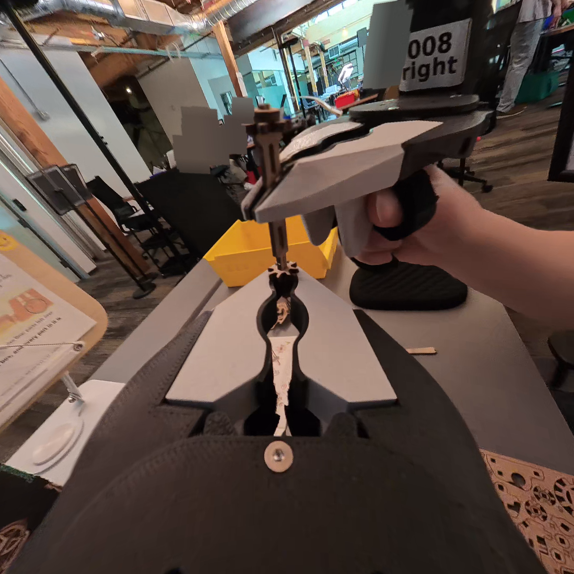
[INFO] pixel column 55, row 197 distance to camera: 1.951 meters
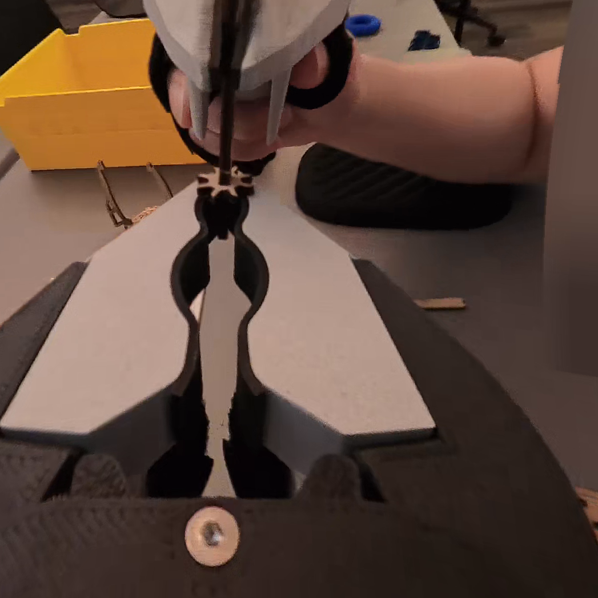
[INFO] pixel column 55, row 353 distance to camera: 0.073 meters
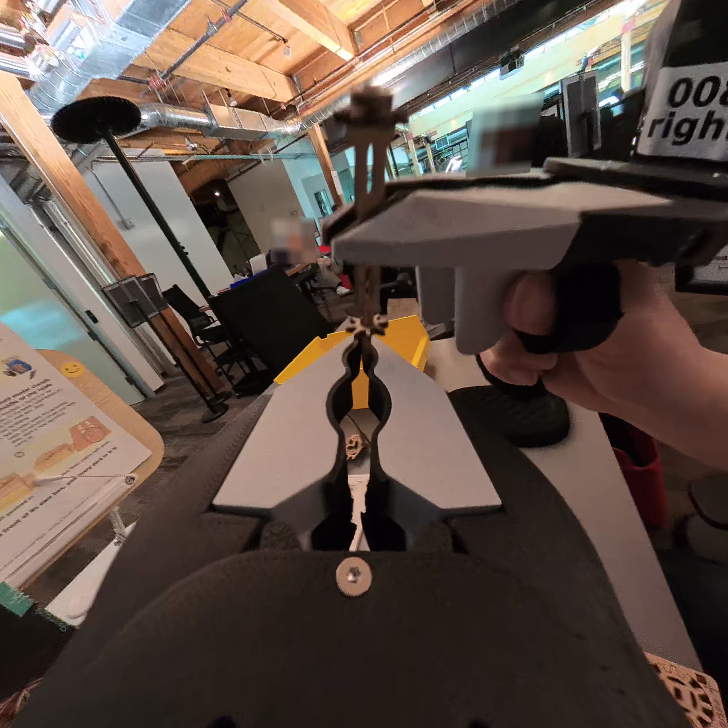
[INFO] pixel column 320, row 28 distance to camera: 3.793 meters
